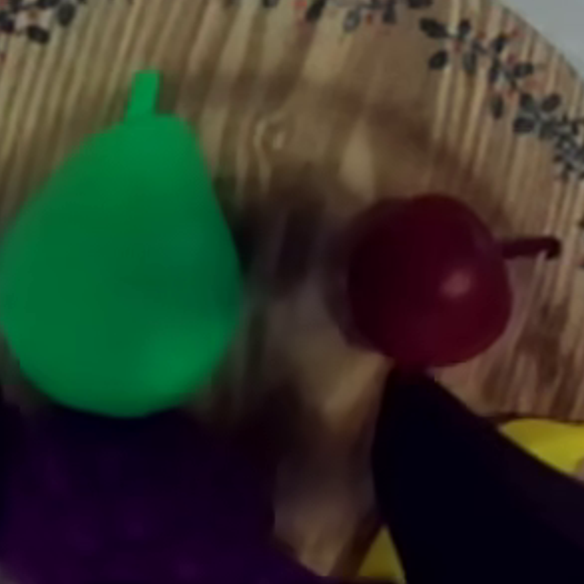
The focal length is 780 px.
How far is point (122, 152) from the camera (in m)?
0.205
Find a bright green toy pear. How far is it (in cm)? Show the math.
Location: (116, 264)
Edges: (36, 386), (210, 183)
Size in the image = sqrt((210 - 36)^2 + (386 - 183)^2) = 267 px
Real size: about 7.2 cm
Depth = focal length * real size / size in the image = 780 * 7.2 / 267 = 21.0 cm
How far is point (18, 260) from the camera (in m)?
0.200
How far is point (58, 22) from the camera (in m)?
0.238
